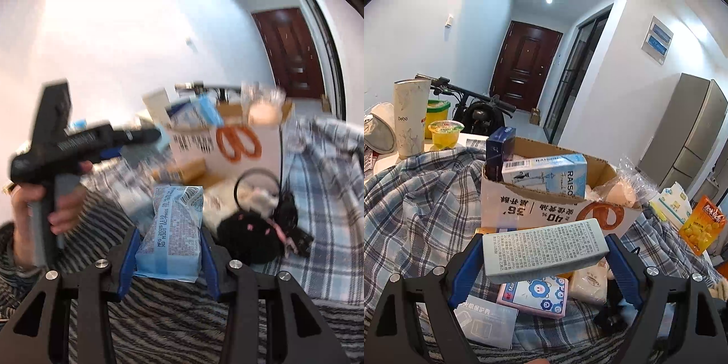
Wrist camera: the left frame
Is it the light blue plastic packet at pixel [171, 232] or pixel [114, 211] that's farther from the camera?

pixel [114, 211]

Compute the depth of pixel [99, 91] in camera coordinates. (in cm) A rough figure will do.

74

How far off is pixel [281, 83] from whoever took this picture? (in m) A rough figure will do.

2.91

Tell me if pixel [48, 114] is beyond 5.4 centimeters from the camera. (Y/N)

Y

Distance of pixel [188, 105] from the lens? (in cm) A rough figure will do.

24

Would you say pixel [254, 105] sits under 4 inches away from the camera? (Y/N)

N

